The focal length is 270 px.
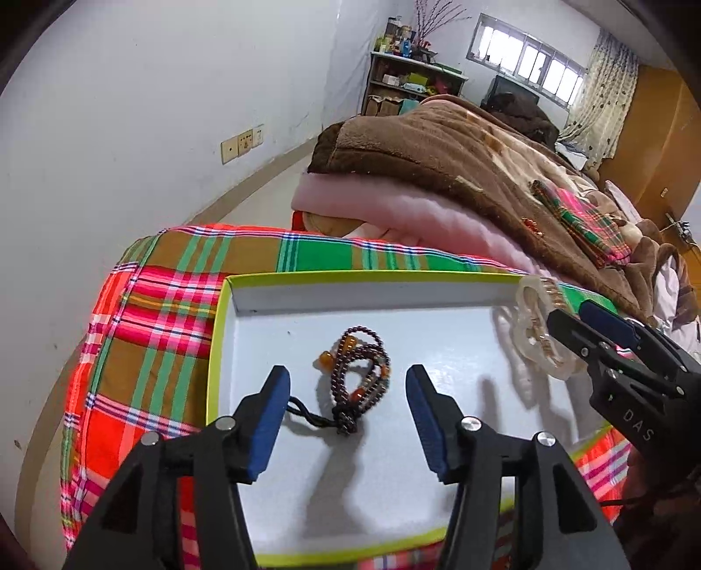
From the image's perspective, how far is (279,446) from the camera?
12.6cm

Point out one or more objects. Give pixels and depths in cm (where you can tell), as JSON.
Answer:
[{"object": "box", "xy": [373, 277], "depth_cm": 16.9}, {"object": "plaid sheet", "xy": [167, 281], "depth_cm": 17.1}, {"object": "beaded bracelet", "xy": [357, 379]}]

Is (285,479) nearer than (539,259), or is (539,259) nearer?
(285,479)

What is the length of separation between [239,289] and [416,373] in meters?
0.113

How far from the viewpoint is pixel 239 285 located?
15.4 cm

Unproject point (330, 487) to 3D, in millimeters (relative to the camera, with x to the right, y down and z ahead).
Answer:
(-8, 97, 116)

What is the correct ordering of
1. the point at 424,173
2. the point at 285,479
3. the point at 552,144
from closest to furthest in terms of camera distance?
the point at 285,479, the point at 424,173, the point at 552,144

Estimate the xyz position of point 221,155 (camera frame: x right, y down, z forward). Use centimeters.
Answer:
(-45.1, -52.9, 80.0)

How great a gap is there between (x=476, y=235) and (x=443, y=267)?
14.2 centimetres

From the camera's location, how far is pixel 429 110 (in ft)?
2.153

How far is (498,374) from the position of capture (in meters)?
0.169

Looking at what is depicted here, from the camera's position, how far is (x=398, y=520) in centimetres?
10.7

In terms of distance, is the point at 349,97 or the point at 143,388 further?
the point at 349,97

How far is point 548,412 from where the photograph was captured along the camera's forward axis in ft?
0.504

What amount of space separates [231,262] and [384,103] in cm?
214.3

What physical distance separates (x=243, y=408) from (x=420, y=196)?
0.314m

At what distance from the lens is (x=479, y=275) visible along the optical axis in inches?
7.20

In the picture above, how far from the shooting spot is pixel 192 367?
0.141 meters
